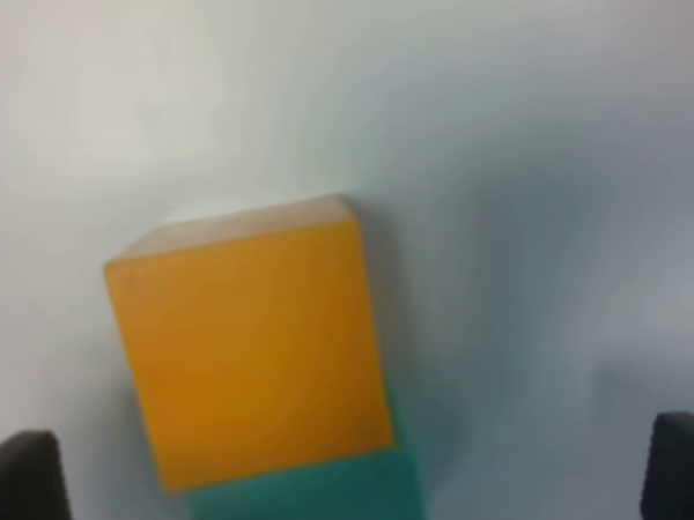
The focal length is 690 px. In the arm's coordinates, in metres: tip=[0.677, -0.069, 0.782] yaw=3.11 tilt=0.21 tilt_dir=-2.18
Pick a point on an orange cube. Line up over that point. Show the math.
Orange cube: at (243, 309)
Going straight down, the gripper lands at: (319, 374)
Gap right in the picture ≈ -0.017 m
Gap up in the picture ≈ 0.027 m
Picture right, in the arm's axes = (cos(yaw), sin(yaw)) = (cos(3.11), sin(3.11)) = (-1.000, 0.032)
Picture up, in the arm's axes = (-sin(yaw), cos(yaw)) = (-0.032, -1.000)
Move = gap right × picture right + gap up × picture up = -0.017 × (-1.000, 0.032) + 0.027 × (-0.032, -1.000) = (0.016, -0.028) m
Target = tip + move = (0.677, -0.069) + (0.016, -0.028) = (0.693, -0.097) m
Length of the move = √(0.016² + (-0.028)²) = 0.032 m
Lined up already (within 0.02 m)? 0.032 ≥ 0.02, so no
